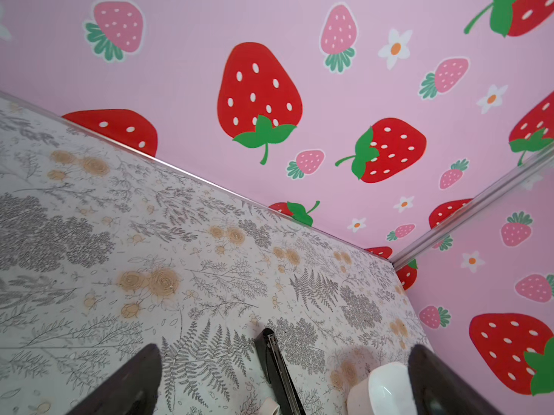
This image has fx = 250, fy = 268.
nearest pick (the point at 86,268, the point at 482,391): The point at 86,268
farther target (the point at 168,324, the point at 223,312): The point at 223,312
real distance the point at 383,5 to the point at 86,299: 0.598m
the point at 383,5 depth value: 0.427m
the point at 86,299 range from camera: 0.311m
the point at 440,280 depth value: 0.792m
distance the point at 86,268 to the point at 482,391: 0.905m
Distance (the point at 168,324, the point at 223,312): 0.082m
